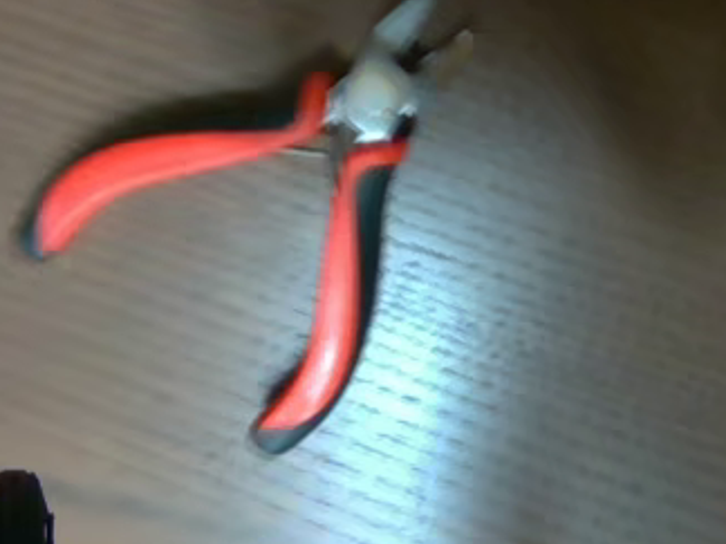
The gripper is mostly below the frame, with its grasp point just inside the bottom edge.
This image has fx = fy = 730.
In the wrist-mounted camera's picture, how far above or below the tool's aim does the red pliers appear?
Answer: 35 millimetres up
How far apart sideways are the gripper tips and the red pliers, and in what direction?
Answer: 9 millimetres to the left
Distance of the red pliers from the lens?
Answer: 146 millimetres
